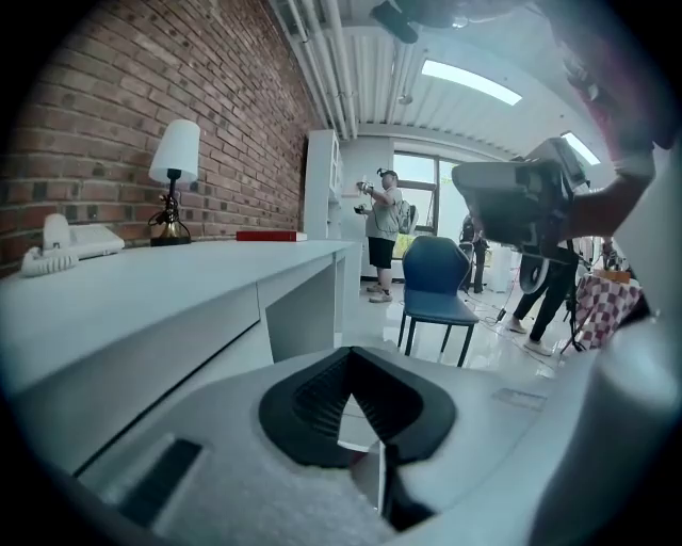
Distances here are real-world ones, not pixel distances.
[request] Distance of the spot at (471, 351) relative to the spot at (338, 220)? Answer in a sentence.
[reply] From the spot at (338, 220) to the spot at (471, 351) it is 2125 millimeters.
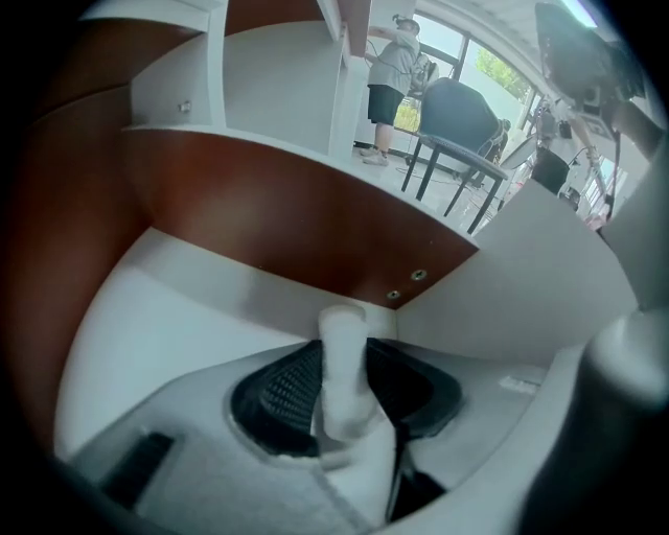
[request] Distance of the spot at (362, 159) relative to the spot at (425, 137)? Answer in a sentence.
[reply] From the spot at (425, 137) to the spot at (362, 159) it is 1367 millimeters.
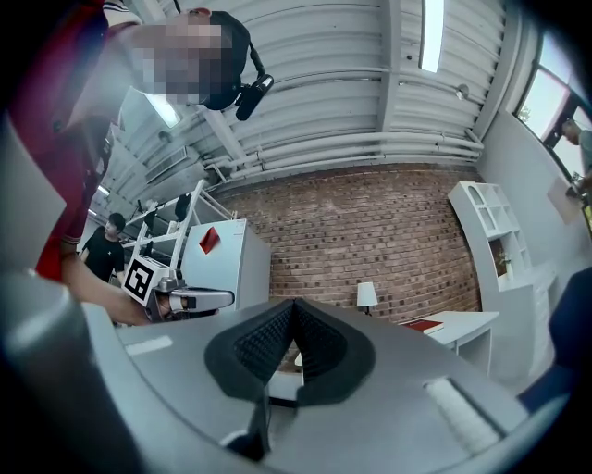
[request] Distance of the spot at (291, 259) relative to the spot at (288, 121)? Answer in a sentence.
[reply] From the spot at (288, 121) to the spot at (291, 259) it is 1667 millimeters.
